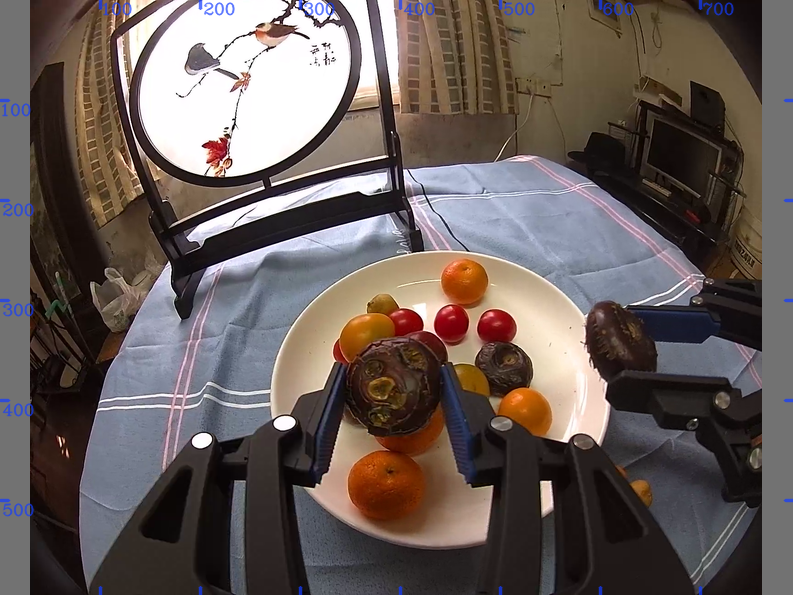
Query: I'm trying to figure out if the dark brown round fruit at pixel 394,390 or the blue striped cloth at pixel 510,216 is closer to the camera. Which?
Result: The dark brown round fruit
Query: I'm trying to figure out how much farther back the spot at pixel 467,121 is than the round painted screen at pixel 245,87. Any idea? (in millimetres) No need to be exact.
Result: 671mm
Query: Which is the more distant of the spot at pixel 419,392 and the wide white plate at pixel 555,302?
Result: The wide white plate at pixel 555,302
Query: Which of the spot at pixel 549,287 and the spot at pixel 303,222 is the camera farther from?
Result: The spot at pixel 303,222
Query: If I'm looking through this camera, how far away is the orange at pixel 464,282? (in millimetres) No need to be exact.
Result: 243mm
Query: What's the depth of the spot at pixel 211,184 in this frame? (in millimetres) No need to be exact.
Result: 280mm
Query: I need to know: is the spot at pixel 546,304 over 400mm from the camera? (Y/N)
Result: N
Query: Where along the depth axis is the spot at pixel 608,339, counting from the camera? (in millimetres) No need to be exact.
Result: 80mm
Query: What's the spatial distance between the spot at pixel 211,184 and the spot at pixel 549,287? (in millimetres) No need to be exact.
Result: 398mm
